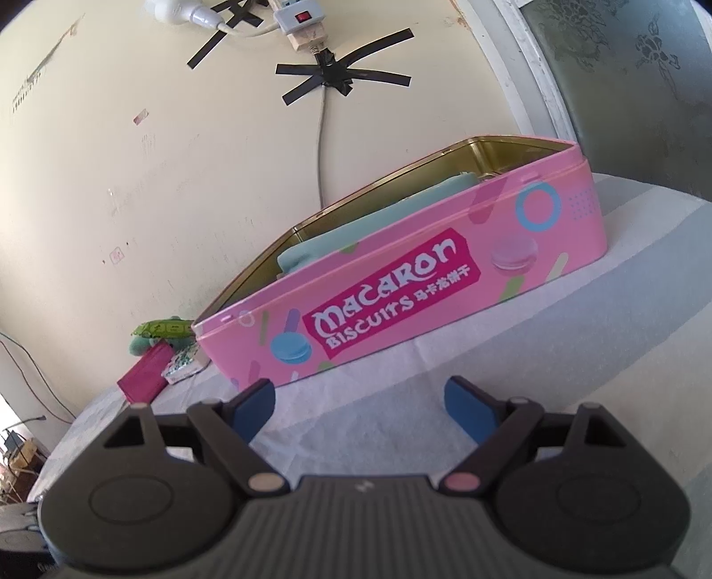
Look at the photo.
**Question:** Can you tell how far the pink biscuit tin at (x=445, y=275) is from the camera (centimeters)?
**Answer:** 18.3 centimeters.

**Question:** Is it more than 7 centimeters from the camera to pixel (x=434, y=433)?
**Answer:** Yes.

